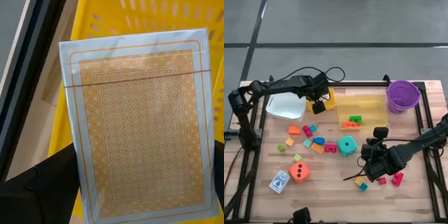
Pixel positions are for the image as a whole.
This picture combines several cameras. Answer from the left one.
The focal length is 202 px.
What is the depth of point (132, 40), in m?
0.084
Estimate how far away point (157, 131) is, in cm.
8.8
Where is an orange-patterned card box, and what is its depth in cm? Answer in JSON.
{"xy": [140, 121], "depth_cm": 8.7}
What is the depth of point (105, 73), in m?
0.085
